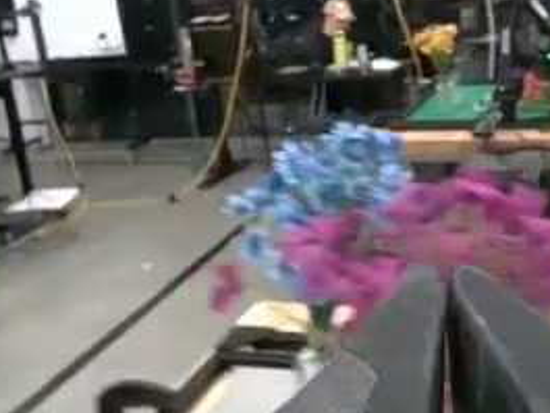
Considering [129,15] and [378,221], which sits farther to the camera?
[129,15]

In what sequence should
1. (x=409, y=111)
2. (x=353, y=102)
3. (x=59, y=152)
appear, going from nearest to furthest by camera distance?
(x=409, y=111) → (x=353, y=102) → (x=59, y=152)

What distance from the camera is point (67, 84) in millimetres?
5990

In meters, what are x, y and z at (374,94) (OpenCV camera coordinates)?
(0.683, -0.757, 4.479)

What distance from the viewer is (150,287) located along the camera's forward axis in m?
3.579

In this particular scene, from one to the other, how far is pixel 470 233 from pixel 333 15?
4.444 m

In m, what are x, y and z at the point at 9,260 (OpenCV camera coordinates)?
(-1.544, 0.315, 4.281)

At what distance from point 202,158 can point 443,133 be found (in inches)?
148.01

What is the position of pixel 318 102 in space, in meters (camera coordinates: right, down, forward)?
(0.327, -0.744, 4.812)

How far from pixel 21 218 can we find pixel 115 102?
169.0 cm

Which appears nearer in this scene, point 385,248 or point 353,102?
point 385,248

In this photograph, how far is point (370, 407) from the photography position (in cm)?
6.2

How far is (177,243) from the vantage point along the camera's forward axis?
4145mm

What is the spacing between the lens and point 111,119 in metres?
5.945

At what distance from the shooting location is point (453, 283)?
96 millimetres

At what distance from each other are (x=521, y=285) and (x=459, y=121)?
191.2cm

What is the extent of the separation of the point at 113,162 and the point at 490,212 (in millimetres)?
5902

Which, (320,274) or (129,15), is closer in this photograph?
(320,274)

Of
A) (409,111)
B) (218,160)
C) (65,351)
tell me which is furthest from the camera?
(218,160)

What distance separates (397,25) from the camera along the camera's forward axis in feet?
15.350

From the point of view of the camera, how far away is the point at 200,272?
367.3 centimetres

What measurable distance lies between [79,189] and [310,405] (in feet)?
17.002

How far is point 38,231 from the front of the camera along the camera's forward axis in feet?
15.134
